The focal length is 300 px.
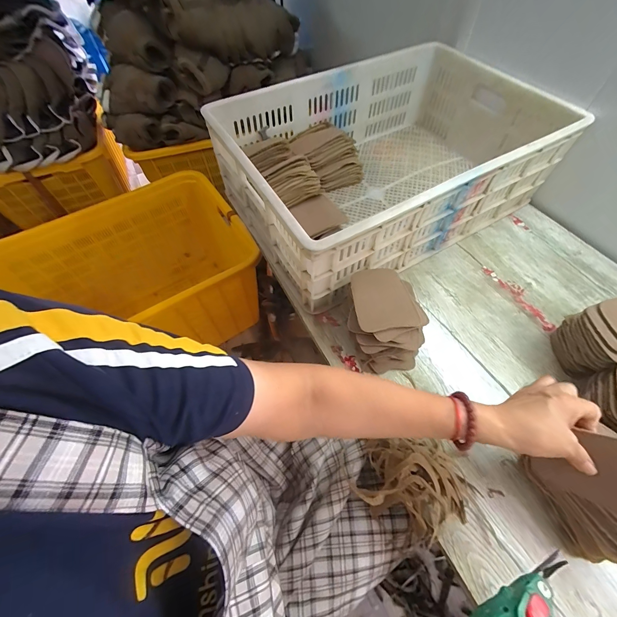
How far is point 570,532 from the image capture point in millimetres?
354

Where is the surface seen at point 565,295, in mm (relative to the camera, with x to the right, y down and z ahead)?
(487, -25, 564)

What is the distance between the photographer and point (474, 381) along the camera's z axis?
1.561ft

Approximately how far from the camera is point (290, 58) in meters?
1.287

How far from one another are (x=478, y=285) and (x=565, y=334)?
157mm

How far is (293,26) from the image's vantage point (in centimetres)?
115.1

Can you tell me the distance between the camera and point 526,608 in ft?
0.789

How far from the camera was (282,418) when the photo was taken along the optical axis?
286mm

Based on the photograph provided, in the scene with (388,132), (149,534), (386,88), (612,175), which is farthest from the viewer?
(388,132)

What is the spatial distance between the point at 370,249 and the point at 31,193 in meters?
1.550

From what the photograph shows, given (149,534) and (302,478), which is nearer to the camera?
(149,534)

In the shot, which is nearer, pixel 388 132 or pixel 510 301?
pixel 510 301

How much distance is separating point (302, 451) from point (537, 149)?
638 millimetres

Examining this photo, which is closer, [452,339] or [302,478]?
[302,478]

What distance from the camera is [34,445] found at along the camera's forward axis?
136mm

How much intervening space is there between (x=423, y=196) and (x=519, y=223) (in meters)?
0.396

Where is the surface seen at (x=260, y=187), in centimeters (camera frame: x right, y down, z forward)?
(-7.1, -18.0, 44.5)

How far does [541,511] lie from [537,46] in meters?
0.965

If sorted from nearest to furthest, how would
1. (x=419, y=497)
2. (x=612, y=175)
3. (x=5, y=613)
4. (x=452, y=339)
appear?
(x=5, y=613) < (x=419, y=497) < (x=452, y=339) < (x=612, y=175)

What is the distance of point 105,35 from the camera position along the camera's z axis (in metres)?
1.112

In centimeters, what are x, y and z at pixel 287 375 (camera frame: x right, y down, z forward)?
(-2.2, 6.8, 30.2)

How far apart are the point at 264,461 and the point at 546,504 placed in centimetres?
37.8

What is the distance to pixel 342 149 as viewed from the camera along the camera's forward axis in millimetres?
661
